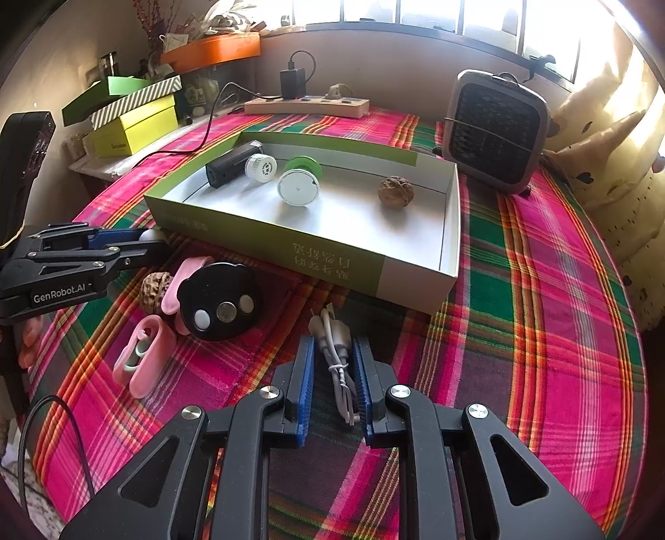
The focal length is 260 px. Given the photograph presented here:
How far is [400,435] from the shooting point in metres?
0.07

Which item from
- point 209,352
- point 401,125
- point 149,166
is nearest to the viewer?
point 209,352

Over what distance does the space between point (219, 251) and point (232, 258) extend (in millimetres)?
14

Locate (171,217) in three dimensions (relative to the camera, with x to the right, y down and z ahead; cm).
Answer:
(-12.7, -4.9, 17.3)

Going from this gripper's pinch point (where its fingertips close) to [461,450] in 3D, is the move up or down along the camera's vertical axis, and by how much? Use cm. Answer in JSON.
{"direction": "down", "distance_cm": 1.7}

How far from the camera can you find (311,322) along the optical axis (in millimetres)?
131

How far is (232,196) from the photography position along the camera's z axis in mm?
218

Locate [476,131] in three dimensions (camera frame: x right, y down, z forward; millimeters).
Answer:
(159, -160, 210)

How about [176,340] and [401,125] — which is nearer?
[176,340]

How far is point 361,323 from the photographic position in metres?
0.14

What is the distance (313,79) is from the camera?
1.654 ft

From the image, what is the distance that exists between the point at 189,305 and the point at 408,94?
592 millimetres

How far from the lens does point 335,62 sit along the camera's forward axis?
454 mm

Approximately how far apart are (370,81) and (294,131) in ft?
1.01

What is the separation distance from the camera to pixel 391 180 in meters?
0.19

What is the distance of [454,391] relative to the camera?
0.11m

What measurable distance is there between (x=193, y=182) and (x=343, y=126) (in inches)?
9.75

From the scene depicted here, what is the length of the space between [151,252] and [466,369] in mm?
213

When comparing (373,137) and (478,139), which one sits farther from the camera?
(373,137)

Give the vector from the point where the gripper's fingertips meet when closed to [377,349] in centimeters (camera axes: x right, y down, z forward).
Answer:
(2.4, 0.1, 0.1)

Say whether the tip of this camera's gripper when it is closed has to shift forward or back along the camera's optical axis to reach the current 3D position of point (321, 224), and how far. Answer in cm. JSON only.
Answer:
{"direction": "forward", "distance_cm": 6.1}

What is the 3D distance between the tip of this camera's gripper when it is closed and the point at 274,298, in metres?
0.05

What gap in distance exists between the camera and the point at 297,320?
14.1 cm

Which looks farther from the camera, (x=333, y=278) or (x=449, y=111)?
(x=449, y=111)

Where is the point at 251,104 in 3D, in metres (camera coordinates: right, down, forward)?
(-0.166, -0.367, 0.430)

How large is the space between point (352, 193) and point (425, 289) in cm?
12.6

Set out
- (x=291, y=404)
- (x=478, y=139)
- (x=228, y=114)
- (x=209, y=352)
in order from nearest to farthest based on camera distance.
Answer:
(x=291, y=404), (x=209, y=352), (x=478, y=139), (x=228, y=114)
